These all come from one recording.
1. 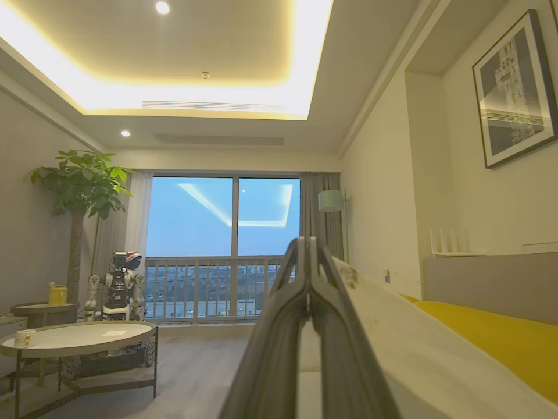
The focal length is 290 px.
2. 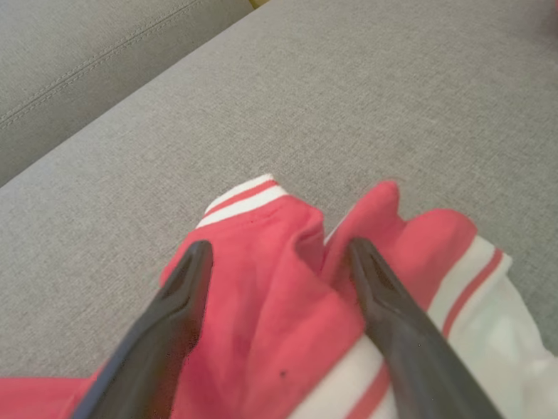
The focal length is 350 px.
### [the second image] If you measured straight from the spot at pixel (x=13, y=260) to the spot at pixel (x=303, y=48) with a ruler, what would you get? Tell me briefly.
Around 0.22 m.

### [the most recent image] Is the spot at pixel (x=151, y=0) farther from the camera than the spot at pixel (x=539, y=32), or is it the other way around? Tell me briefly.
The spot at pixel (x=151, y=0) is deeper.

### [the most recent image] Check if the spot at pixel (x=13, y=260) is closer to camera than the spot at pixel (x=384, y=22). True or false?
True

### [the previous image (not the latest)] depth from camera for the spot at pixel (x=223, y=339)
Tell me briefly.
About 3.24 m.

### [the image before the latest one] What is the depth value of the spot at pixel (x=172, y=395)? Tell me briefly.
It's 1.84 m away.

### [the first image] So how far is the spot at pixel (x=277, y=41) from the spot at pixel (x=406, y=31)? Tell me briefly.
My estimate is 0.96 m.

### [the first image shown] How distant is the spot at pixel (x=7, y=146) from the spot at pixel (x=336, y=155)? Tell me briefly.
My estimate is 3.24 m.

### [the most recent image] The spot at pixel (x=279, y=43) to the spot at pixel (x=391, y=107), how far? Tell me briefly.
Around 0.11 m, point to point.

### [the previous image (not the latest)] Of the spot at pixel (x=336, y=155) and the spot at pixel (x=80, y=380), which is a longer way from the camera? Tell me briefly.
Probably the spot at pixel (x=336, y=155).

